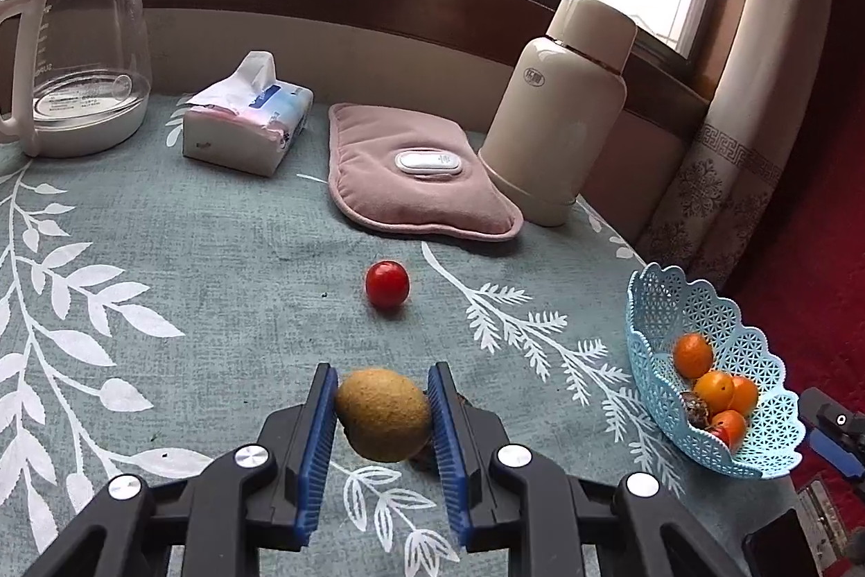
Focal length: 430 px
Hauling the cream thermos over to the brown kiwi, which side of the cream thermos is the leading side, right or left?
left
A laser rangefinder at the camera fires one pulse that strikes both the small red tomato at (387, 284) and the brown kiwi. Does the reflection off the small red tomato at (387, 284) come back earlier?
no
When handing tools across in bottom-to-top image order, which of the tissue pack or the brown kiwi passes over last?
the tissue pack
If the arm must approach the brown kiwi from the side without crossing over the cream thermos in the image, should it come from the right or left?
left
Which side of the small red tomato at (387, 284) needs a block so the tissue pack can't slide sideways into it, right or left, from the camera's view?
left
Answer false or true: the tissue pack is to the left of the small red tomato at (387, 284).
true
